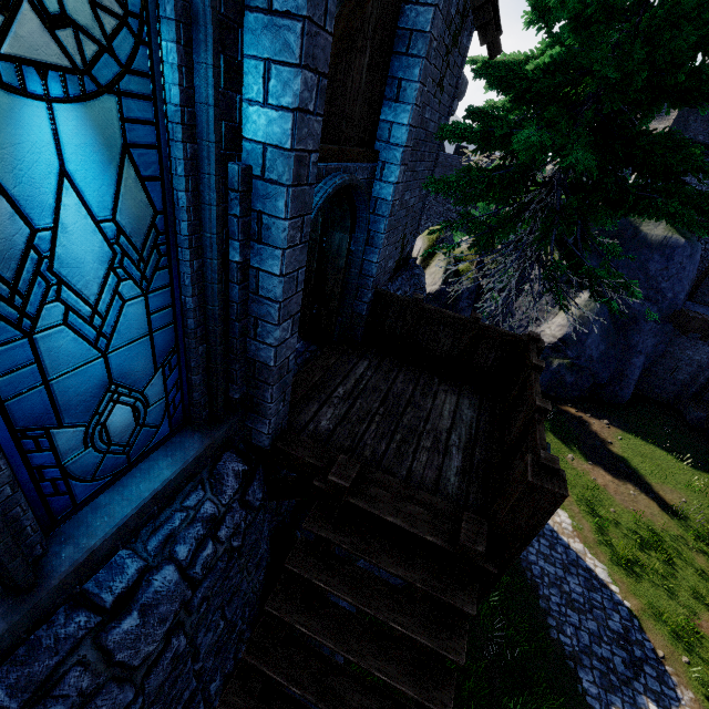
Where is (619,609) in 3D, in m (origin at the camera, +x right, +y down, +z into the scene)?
(8.64, 8.32, 11.55)

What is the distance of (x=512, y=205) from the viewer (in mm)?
7645

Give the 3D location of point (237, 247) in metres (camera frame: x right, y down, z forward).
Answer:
(-0.96, -0.88, 2.92)

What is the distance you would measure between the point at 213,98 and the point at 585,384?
2433 cm

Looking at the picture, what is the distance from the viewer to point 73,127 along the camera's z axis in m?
1.71

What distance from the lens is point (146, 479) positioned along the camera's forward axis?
295 cm

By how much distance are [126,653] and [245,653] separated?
968mm

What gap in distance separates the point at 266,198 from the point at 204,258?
0.68m

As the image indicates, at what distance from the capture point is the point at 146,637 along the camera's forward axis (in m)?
2.84

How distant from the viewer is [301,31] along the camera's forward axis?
223 cm

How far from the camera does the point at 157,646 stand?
9.88 feet

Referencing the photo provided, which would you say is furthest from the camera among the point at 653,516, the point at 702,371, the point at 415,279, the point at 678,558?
the point at 702,371

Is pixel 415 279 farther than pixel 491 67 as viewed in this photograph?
Yes

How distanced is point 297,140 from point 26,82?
59.1 inches

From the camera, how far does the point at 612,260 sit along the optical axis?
843 inches

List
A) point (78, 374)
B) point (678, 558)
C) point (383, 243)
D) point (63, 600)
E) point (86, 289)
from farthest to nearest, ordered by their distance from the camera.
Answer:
1. point (678, 558)
2. point (383, 243)
3. point (63, 600)
4. point (78, 374)
5. point (86, 289)

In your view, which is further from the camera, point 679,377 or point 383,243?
point 679,377

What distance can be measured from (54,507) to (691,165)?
29.2ft

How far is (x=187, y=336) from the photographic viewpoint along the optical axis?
294 cm

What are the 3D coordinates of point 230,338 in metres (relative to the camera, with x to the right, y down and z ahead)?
(-1.19, -0.15, 3.41)

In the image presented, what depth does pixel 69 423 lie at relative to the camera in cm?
225

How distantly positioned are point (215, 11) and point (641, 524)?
20068 millimetres
